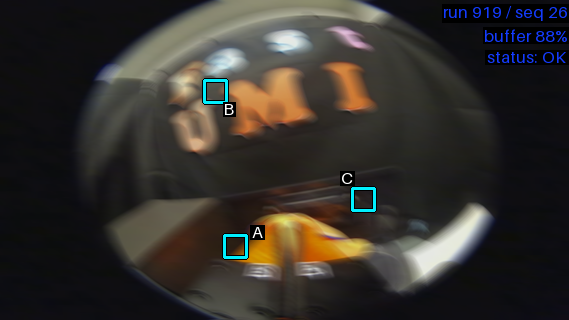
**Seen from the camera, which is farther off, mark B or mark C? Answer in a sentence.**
Between mark B and mark C, the one lying at greater depth is mark B.

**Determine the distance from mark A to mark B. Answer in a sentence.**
Taking depth into account, mark A and mark B are 87.7 cm apart.

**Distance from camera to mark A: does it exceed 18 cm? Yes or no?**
Yes

